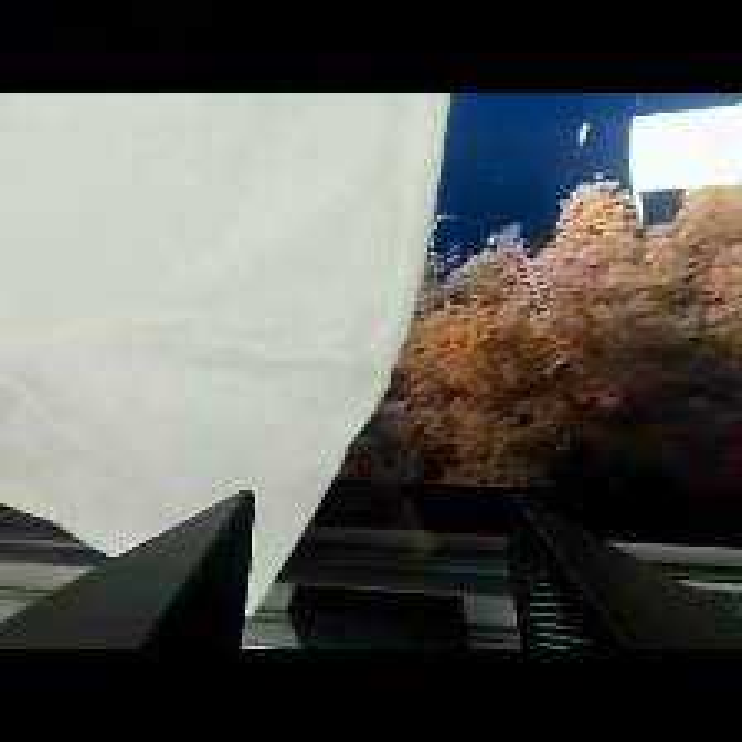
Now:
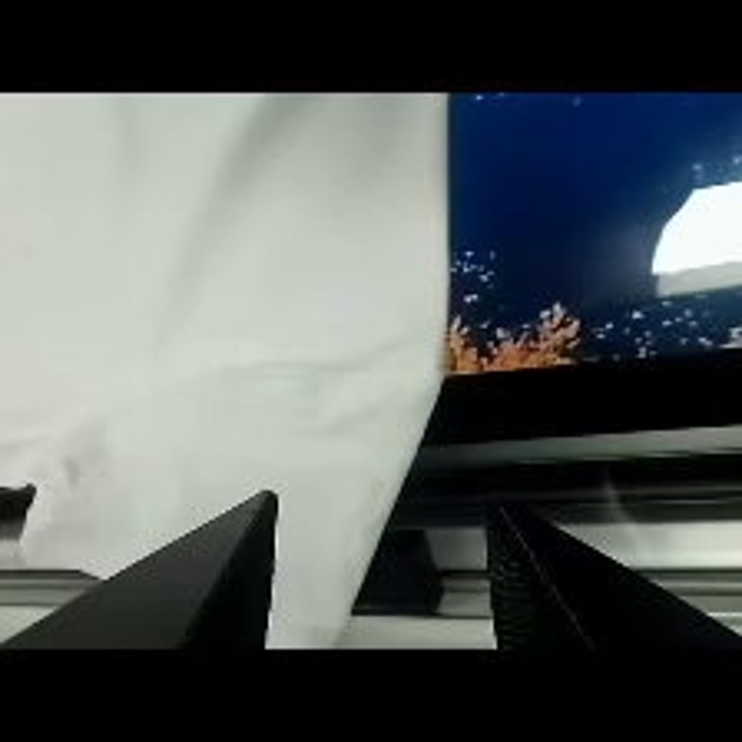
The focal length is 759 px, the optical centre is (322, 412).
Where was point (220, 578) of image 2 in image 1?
on the gripper
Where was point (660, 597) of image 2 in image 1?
on the gripper
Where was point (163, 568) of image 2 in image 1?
on the gripper
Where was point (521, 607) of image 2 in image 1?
on the gripper
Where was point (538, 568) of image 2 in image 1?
on the gripper
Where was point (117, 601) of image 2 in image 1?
on the gripper
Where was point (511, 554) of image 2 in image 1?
on the gripper
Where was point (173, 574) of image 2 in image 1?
on the gripper
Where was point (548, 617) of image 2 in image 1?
on the gripper
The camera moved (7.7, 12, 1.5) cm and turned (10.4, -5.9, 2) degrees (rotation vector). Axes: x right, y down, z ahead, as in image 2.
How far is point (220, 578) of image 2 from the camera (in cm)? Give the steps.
Match in image 1: it moves with the camera, so can't triangulate
Depth ~ 13.0 cm
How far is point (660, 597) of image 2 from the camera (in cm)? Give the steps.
Match in image 1: it moves with the camera, so can't triangulate
Depth ~ 12.0 cm
